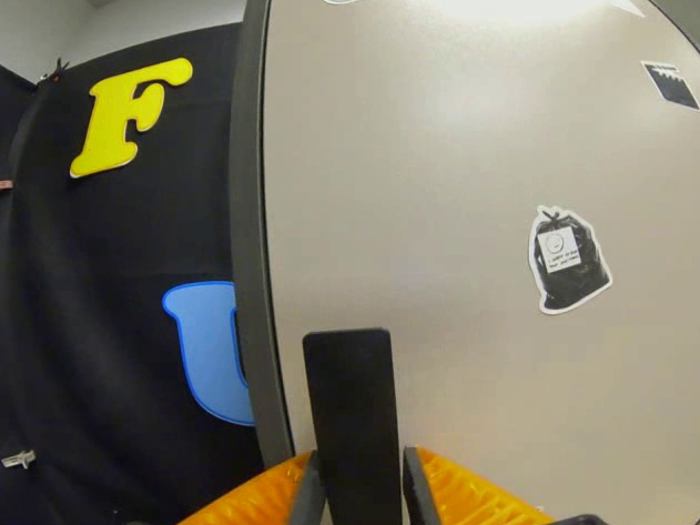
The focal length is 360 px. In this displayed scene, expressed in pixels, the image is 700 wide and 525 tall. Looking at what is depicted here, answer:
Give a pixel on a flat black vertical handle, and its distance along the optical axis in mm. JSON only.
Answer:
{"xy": [351, 404], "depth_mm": 108}

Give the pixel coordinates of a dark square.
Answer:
[670, 86]

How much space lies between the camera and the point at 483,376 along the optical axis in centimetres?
13.6

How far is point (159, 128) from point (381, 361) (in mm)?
781

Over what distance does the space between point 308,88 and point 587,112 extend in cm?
14.0

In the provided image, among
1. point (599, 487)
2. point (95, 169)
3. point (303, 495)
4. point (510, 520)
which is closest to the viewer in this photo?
point (510, 520)

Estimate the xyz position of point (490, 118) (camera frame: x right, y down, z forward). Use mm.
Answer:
(63, -77, 146)

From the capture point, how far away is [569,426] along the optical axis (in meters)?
0.131

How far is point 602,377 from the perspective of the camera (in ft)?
0.435

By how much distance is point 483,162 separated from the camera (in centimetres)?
14.4

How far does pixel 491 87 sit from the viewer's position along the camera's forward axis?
14.8cm

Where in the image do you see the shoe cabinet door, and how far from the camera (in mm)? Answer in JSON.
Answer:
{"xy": [487, 159], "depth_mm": 144}

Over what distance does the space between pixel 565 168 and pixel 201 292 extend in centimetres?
60.2

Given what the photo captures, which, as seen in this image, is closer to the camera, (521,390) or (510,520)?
(510,520)

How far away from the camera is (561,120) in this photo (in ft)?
0.474

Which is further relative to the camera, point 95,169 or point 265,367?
point 95,169

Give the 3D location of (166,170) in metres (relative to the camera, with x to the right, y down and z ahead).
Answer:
(-0.363, -0.218, 0.642)

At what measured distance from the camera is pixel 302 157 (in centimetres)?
14.9

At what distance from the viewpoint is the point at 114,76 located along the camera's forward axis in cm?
66.9

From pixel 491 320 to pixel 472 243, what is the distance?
0.120 ft
